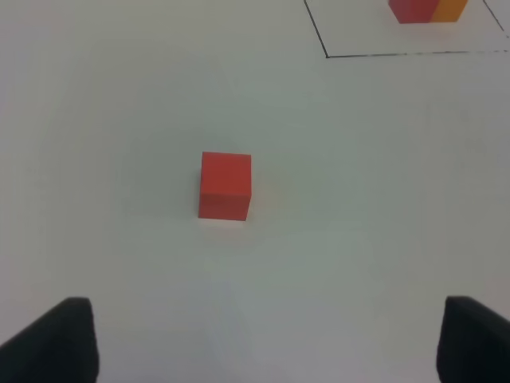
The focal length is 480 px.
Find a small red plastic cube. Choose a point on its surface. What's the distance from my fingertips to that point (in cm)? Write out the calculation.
Where the fingertips would meet: at (272, 312), depth ~ 12.4 cm
Small red plastic cube: at (225, 179), depth ~ 37.5 cm
Forward = object depth - fingertip depth = 37.5 - 12.4 = 25.1 cm
Right of the fingertips ~ -2.9 cm
Down from the fingertips ~ -4.1 cm
Distance = sqrt(forward**2 + right**2 + down**2) = sqrt(25.1**2 + (-2.9)**2 + (-4.1)**2) = 25.6 cm
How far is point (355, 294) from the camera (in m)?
0.381
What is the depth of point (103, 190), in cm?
40.2
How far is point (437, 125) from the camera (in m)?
0.500
